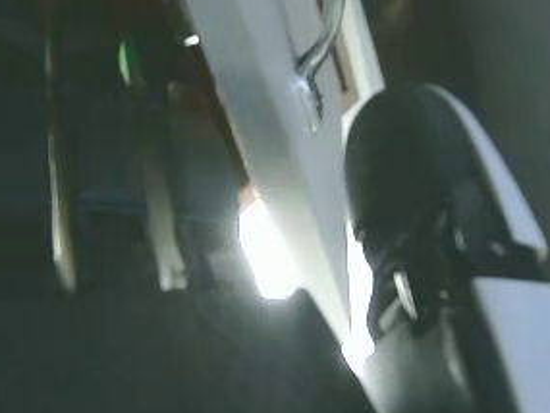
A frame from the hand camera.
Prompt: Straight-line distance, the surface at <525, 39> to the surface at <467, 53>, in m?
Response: ~0.066 meters

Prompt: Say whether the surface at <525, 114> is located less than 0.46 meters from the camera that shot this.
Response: Nope

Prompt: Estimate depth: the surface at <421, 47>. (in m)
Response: ~0.784 meters

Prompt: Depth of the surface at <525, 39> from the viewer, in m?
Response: ~0.731 meters

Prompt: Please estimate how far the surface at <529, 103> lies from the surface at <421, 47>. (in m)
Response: ~0.147 meters

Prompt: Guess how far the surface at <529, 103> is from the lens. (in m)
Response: ~0.768 meters

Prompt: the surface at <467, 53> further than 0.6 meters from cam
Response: Yep

